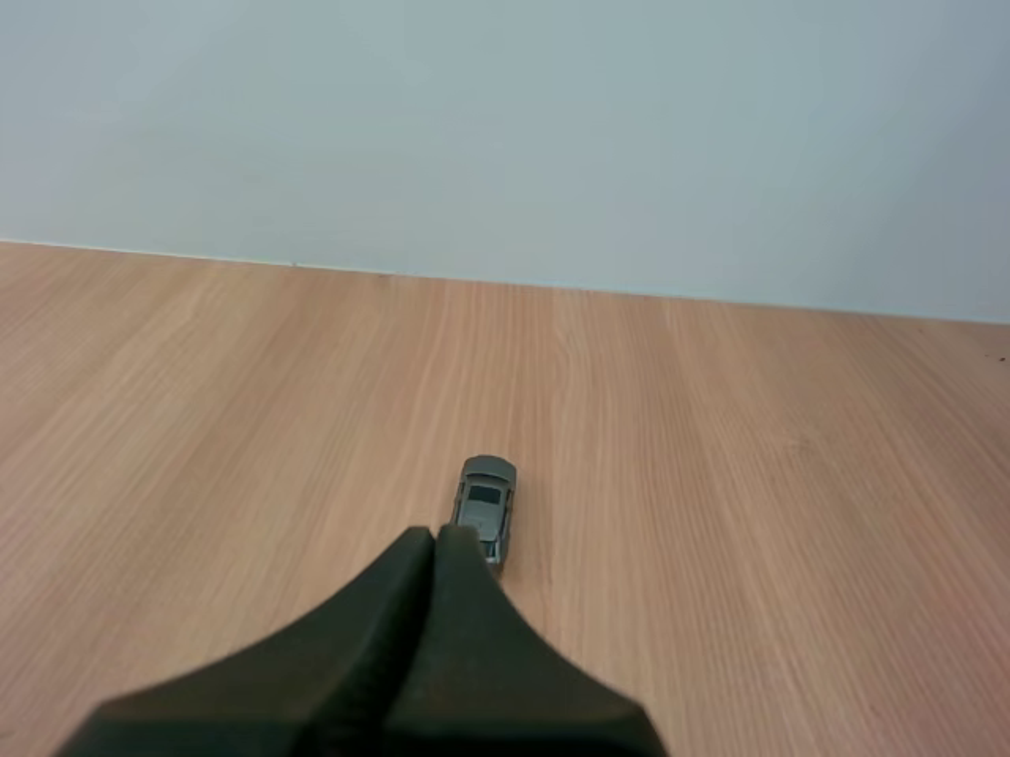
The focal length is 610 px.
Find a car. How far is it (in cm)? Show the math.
Pixel: (485, 492)
Edge pixels: (455, 509), (509, 516)
Span in the image = √((509 - 455)² + (516 - 509)²) = 54 px
Physical span ≈ 2.4 cm
Depth = focal length · physical span / span in the image = 610 · 2.4 / 54 = 27.1 cm
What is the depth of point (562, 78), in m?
0.39
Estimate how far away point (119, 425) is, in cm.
31.7
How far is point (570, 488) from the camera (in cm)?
30.3
